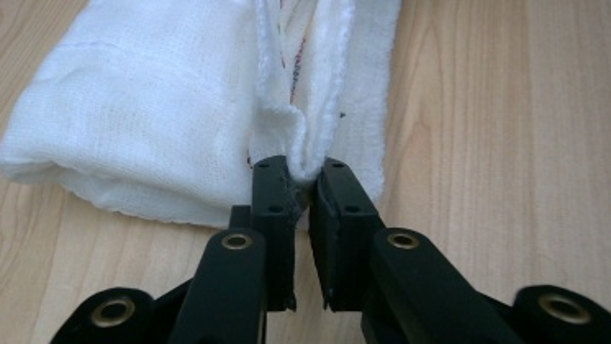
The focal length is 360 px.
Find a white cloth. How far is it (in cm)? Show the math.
Position in the image: (185, 86)
Edges: (13, 113), (385, 113)
Size in pixels = 385 - 13 = 372 px
Physical size ≈ 12.8 cm
Depth = focal length · physical size / size in pixels = 360 · 12.8 / 372 = 12.4 cm
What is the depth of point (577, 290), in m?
0.106
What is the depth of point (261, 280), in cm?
6.3
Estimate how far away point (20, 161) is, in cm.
11.4
